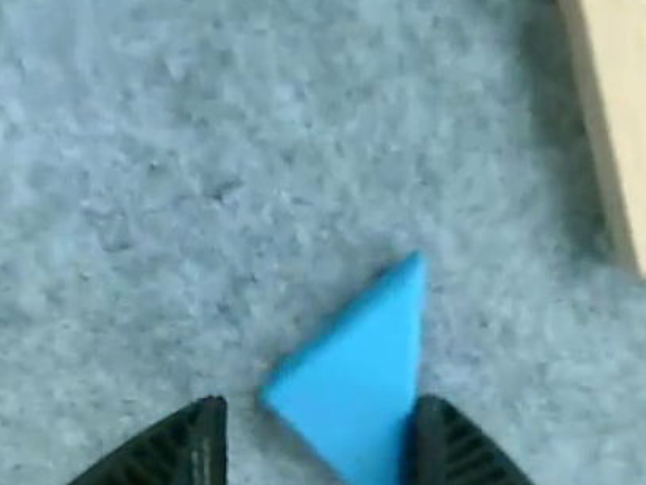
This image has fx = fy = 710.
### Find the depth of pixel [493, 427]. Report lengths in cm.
12.0 centimetres.

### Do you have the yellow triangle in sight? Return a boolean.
False

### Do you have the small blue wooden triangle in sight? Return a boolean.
True

